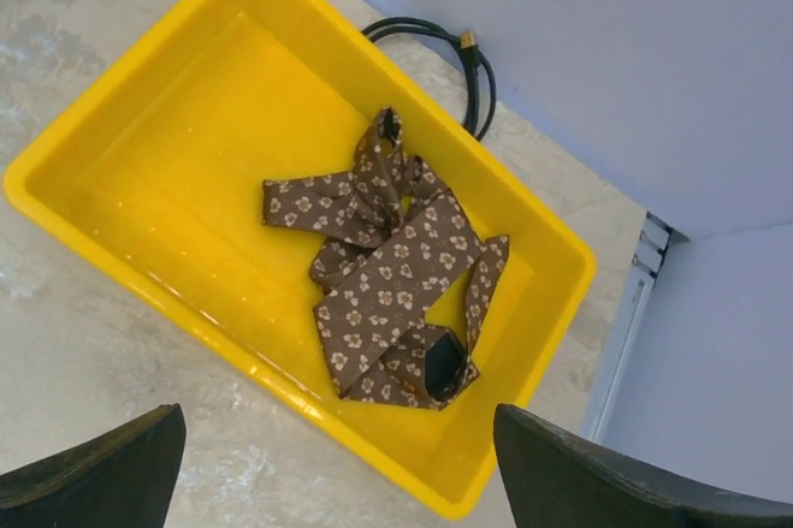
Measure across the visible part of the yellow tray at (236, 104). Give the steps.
Actual span ~ 37.1 cm
Edges: (115, 63), (542, 372)
Apparent span = sqrt((542 - 115)**2 + (372 - 63)**2) = 527 px
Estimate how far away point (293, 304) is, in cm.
40.5
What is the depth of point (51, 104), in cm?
36.4
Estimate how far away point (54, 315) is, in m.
0.35
